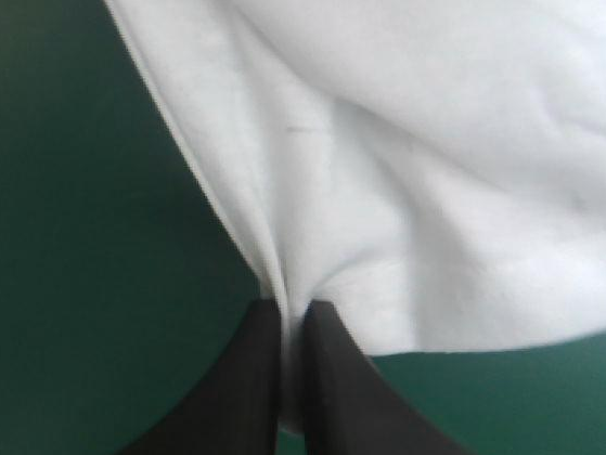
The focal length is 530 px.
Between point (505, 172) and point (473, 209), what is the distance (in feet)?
0.035

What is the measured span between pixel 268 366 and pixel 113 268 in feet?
0.238

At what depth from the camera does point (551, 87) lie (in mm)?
113

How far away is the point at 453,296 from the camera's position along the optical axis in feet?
0.419

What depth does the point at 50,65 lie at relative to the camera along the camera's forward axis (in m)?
0.126

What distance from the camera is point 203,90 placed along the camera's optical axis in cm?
12.0

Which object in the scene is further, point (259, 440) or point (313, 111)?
point (313, 111)

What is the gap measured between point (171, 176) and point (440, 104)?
0.219 feet

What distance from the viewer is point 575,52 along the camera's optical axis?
0.112 metres

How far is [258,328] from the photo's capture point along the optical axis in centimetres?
10.3

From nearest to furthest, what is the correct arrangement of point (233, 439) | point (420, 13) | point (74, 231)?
point (233, 439) → point (420, 13) → point (74, 231)

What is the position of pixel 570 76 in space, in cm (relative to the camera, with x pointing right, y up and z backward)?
(5.5, 3.1, -11.2)

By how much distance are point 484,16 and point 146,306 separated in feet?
0.363

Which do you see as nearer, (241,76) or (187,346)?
(241,76)

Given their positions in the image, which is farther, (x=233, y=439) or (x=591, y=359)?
(x=591, y=359)

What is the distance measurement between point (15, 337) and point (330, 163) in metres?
0.105

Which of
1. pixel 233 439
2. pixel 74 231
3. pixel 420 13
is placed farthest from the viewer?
pixel 74 231

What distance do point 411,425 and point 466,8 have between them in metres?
0.082

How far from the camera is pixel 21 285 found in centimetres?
14.8

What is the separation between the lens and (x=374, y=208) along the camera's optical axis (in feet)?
0.407

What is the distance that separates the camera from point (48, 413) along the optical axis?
0.164 metres

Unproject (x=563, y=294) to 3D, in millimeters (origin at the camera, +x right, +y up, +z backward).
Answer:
(59, -15, -125)

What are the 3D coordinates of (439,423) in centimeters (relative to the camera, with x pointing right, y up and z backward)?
(3.9, -5.5, -15.7)
